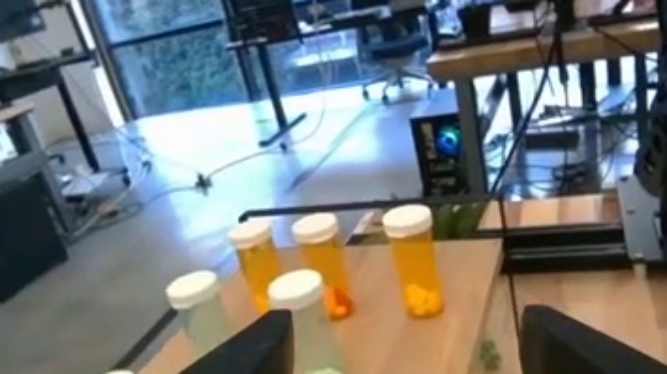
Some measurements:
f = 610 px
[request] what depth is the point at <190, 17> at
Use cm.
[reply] approximately 495.7 centimetres
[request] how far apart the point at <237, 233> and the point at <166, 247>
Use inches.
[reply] approximately 119.0 inches
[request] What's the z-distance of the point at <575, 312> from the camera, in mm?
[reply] approximately 551 millimetres
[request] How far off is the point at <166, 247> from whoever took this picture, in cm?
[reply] approximately 325.5 centimetres
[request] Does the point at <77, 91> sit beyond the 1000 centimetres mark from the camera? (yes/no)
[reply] no
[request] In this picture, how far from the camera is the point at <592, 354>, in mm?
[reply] approximately 81 millimetres
